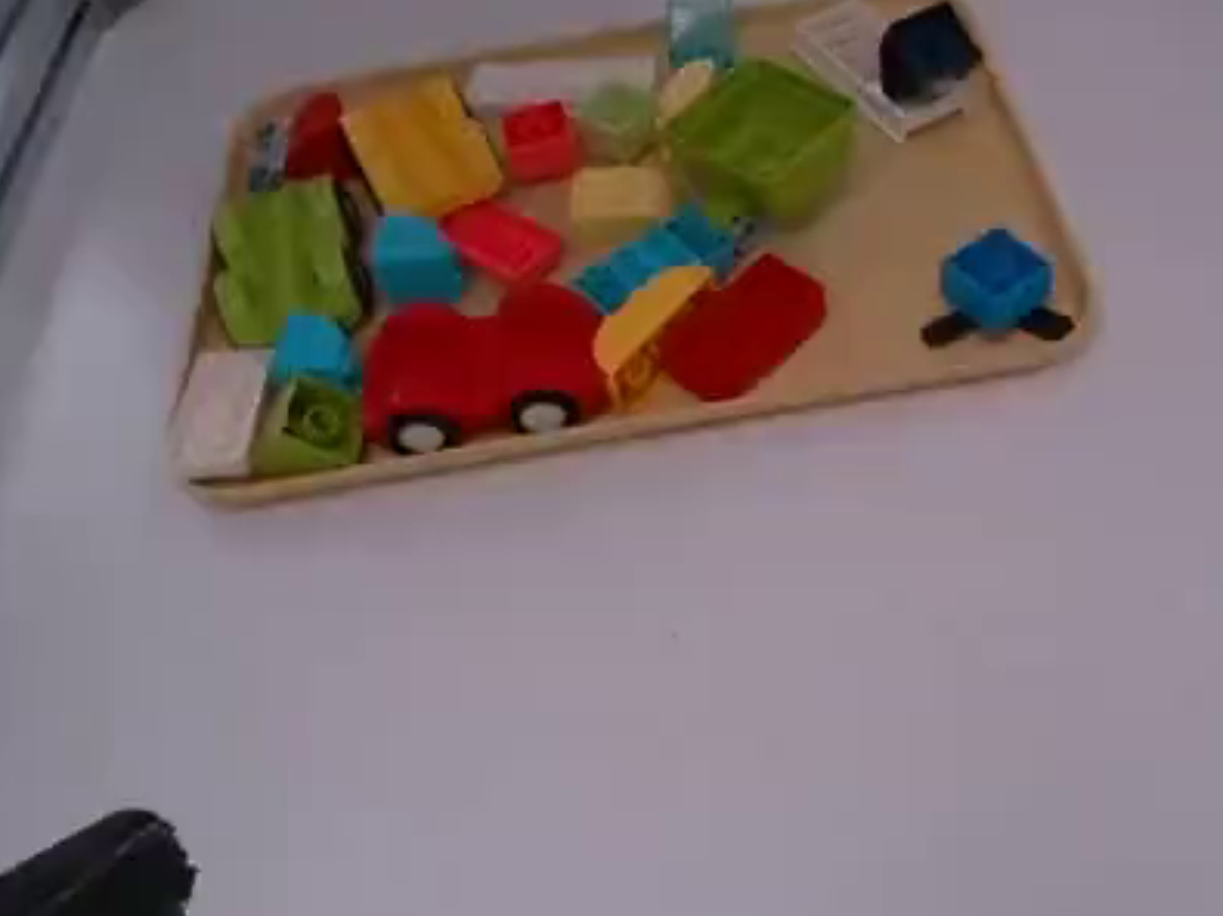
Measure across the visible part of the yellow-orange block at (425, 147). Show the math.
Real span ≈ 5.9 cm
Edge pixels: (362, 171), (481, 127)
Apparent span = √((481 - 362)² + (171 - 127)²) = 127 px
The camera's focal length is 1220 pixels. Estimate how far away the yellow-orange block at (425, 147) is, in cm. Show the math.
Distance = focal length · real span / apparent span = 1220 · 5.9 / 127 = 56.7 cm
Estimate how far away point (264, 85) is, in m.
0.657
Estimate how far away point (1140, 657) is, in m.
0.402
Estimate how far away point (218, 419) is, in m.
0.485
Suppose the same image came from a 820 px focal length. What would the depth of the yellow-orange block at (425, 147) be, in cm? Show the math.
Distance = focal length · real span / apparent span = 820 · 5.9 / 127 = 38.1 cm
